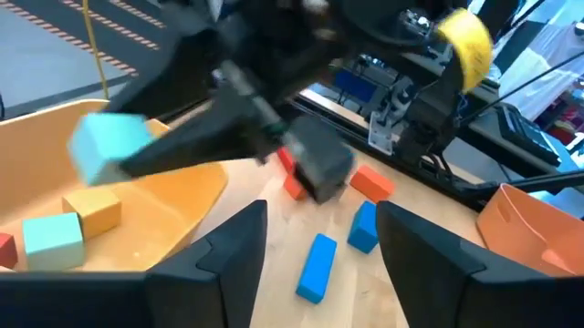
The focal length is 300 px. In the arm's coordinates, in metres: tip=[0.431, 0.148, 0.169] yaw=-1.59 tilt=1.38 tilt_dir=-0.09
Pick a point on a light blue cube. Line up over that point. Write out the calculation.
Light blue cube: at (112, 135)
Spot straight below the gripper: below the picture
Gap right in the picture ≈ -0.102 m
Gap up in the picture ≈ 0.058 m
Picture right, in the arm's axes = (cos(yaw), sin(yaw)) = (cos(-1.59), sin(-1.59)) = (-0.019, -1.000)
Picture up, in the arm's axes = (-sin(yaw), cos(yaw)) = (1.000, -0.019)
Move = gap right × picture right + gap up × picture up = -0.102 × (-0.019, -1.000) + 0.058 × (1.000, -0.019) = (0.060, 0.101) m
Target = tip + move = (0.431, 0.148) + (0.060, 0.101) = (0.491, 0.249) m
Distance to move = √(0.060² + 0.101²) = 0.117 m
Lined up before the move (within 0.02 m)? 0.117 ≥ 0.02, so no
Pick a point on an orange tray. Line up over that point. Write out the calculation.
Orange tray: at (169, 199)
Spot straight below the gripper: below the picture
Gap right in the picture ≈ -0.086 m
Gap up in the picture ≈ 0.146 m
Picture right, in the arm's axes = (cos(yaw), sin(yaw)) = (cos(-1.59), sin(-1.59)) = (-0.019, -1.000)
Picture up, in the arm's axes = (-sin(yaw), cos(yaw)) = (1.000, -0.019)
Move = gap right × picture right + gap up × picture up = -0.086 × (-0.019, -1.000) + 0.146 × (1.000, -0.019) = (0.148, 0.083) m
Target = tip + move = (0.431, 0.148) + (0.148, 0.083) = (0.579, 0.231) m
Distance to move = √(0.148² + 0.083²) = 0.170 m
Lined up before the move (within 0.02 m)? 0.170 ≥ 0.02, so no
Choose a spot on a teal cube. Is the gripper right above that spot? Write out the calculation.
Teal cube: at (51, 232)
Spot straight below the gripper: below the picture
Gap right in the picture ≈ -0.140 m
Gap up in the picture ≈ 0.065 m
Picture right, in the arm's axes = (cos(yaw), sin(yaw)) = (cos(-1.59), sin(-1.59)) = (-0.019, -1.000)
Picture up, in the arm's axes = (-sin(yaw), cos(yaw)) = (1.000, -0.019)
Move = gap right × picture right + gap up × picture up = -0.140 × (-0.019, -1.000) + 0.065 × (1.000, -0.019) = (0.068, 0.139) m
Target = tip + move = (0.431, 0.148) + (0.068, 0.139) = (0.499, 0.287) m
Distance to move = √(0.068² + 0.139²) = 0.155 m
Lined up (within 0.02 m)? 0.155 ≥ 0.02, so no
